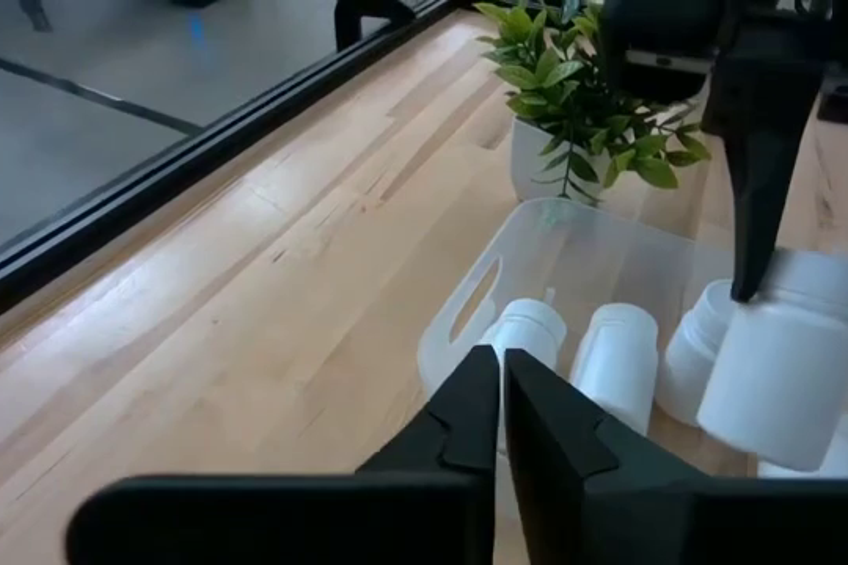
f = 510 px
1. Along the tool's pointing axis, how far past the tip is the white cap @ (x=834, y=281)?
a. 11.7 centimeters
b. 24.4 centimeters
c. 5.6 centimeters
c
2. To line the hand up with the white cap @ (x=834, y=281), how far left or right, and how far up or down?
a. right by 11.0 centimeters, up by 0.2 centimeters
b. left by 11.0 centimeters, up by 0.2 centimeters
a
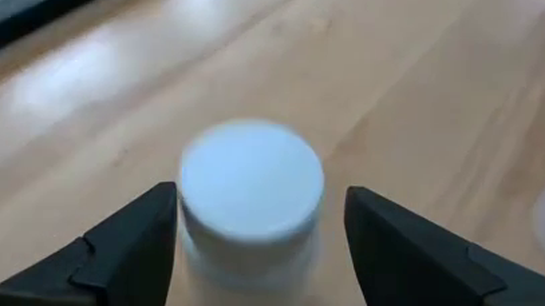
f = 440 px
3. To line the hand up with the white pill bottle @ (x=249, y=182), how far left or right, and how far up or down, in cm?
left by 0.5 centimeters, up by 0.6 centimeters
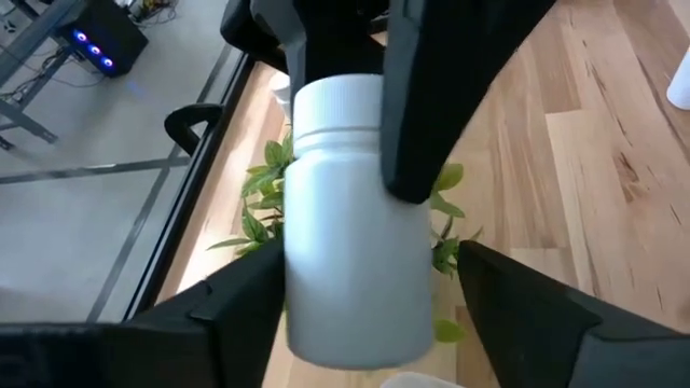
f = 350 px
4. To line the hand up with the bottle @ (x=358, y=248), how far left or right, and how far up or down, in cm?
left by 0.7 centimeters, up by 1.6 centimeters
